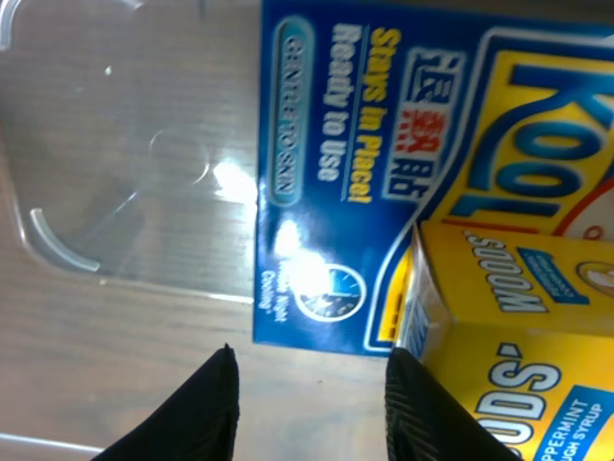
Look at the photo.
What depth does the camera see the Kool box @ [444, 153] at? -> 10.0 centimetres, roughly.
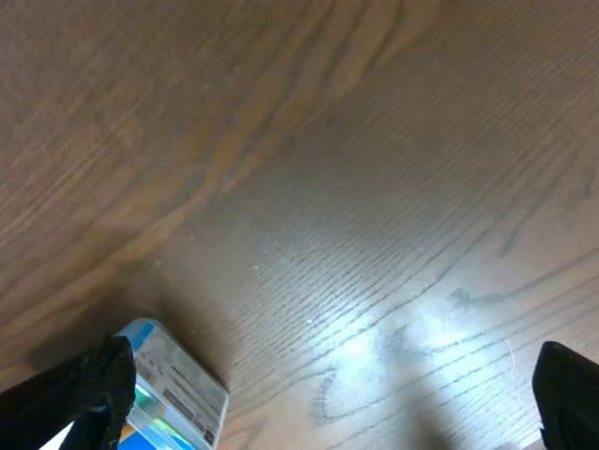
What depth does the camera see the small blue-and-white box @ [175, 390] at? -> 32.0 centimetres, roughly.
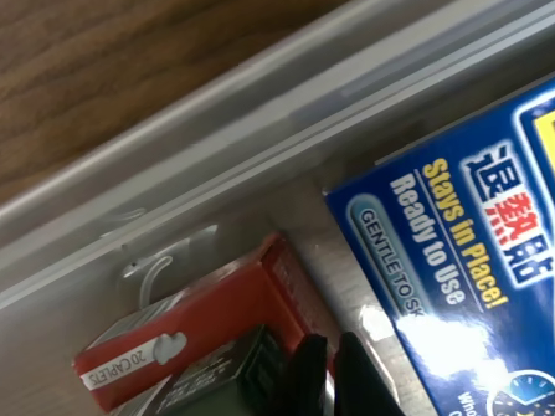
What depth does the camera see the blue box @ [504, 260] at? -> 9.5 centimetres, roughly.
